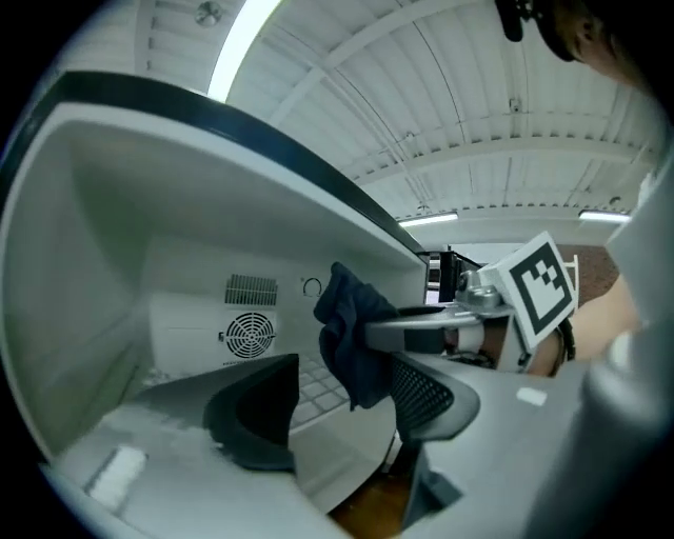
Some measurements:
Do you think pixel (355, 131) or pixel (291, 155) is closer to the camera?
pixel (291, 155)

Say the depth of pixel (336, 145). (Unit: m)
1.7 m

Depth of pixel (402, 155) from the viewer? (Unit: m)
1.7 m

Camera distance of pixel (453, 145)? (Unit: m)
1.3 m

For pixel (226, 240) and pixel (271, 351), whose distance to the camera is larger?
pixel (271, 351)

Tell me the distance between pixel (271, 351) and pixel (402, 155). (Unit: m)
2.4 m

